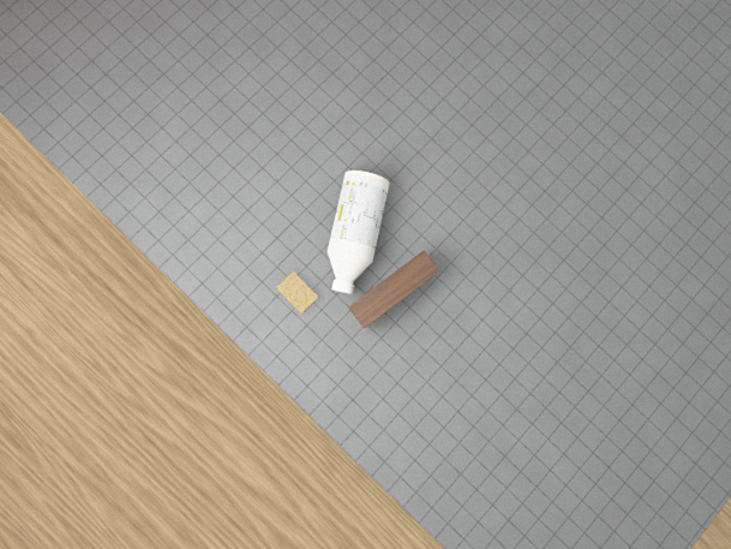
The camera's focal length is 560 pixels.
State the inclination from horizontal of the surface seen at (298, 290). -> 0 deg
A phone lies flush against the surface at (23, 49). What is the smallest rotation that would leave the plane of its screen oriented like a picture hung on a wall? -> 90 deg
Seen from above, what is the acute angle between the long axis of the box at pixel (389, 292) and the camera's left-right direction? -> 37 deg
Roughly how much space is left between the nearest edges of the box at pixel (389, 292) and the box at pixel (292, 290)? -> 1.8 inches
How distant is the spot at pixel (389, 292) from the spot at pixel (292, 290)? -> 5.8 inches
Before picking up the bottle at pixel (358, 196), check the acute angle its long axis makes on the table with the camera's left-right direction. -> 78 deg
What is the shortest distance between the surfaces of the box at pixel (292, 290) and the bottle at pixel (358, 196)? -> 1.2 inches
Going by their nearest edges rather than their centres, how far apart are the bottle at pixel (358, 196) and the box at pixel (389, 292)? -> 0.5 inches
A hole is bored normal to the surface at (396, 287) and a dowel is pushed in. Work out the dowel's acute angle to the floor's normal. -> 0 deg
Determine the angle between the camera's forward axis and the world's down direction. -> 5 deg
